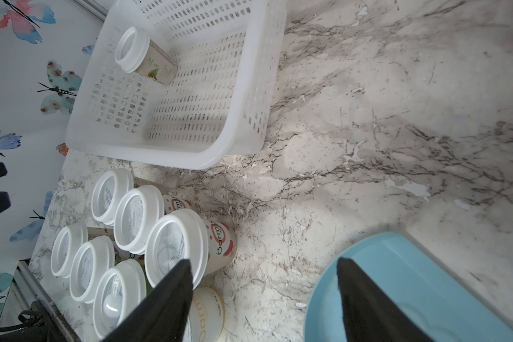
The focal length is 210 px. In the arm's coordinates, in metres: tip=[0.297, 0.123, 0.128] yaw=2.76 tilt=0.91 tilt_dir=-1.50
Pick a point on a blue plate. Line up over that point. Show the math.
Blue plate: pixel (439, 305)
Going straight down, the gripper lands at: (325, 252)
Offset right in the image ~ 0.077 m
Offset up in the image ~ -0.028 m
Image right, in the arm's axes = (cos(yaw), sin(yaw)) = (cos(2.76), sin(2.76)) = (-0.928, 0.372)
Image up, in the arm's axes = (-sin(yaw), cos(yaw)) = (-0.372, -0.928)
Move = offset right * image right + offset up * image up = 0.077 * (-0.928, 0.372) + (-0.028) * (-0.372, -0.928) = (-0.061, 0.055) m
New position = tip + move = (0.297, 0.123) + (-0.061, 0.055) = (0.236, 0.178) m
Distance to move = sqrt((-0.061)**2 + 0.055**2) = 0.082 m
Already lined up (within 0.02 m)? 0.082 >= 0.02, so no
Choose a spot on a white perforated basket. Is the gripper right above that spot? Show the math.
White perforated basket: pixel (213, 15)
Going straight down, the gripper lands at: (325, 252)
Offset right in the image ~ -0.140 m
Offset up in the image ~ 0.322 m
Image right, in the arm's axes = (cos(yaw), sin(yaw)) = (cos(2.76), sin(2.76)) = (-0.928, 0.372)
Image up, in the arm's axes = (-sin(yaw), cos(yaw)) = (-0.372, -0.928)
Move = offset right * image right + offset up * image up = -0.140 * (-0.928, 0.372) + 0.322 * (-0.372, -0.928) = (0.010, -0.351) m
New position = tip + move = (0.297, 0.123) + (0.010, -0.351) = (0.307, -0.228) m
Distance to move = sqrt(0.010**2 + (-0.351)**2) = 0.351 m
Lined up (within 0.02 m)? 0.351 >= 0.02, so no
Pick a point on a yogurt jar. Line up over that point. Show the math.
Yogurt jar: pixel (141, 57)
Going straight down, the gripper lands at: (325, 252)
Offset right in the image ~ -0.244 m
Offset up in the image ~ 0.257 m
Image right, in the arm's axes = (cos(yaw), sin(yaw)) = (cos(2.76), sin(2.76)) = (-0.928, 0.372)
Image up, in the arm's axes = (-sin(yaw), cos(yaw)) = (-0.372, -0.928)
Move = offset right * image right + offset up * image up = -0.244 * (-0.928, 0.372) + 0.257 * (-0.372, -0.928) = (0.131, -0.329) m
New position = tip + move = (0.297, 0.123) + (0.131, -0.329) = (0.428, -0.206) m
Distance to move = sqrt(0.131**2 + (-0.329)**2) = 0.354 m
Already lined up (within 0.02 m)? 0.354 >= 0.02, so no
